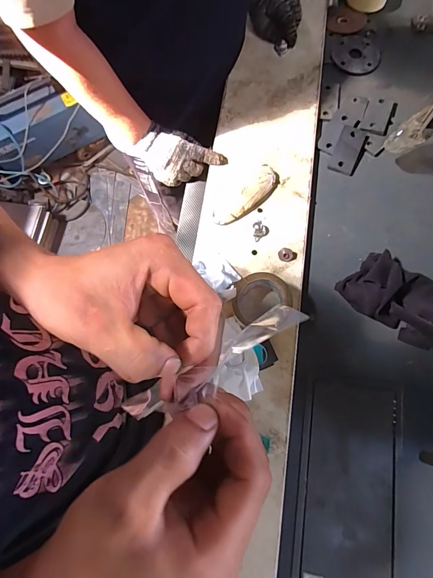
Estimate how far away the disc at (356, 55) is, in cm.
78.7
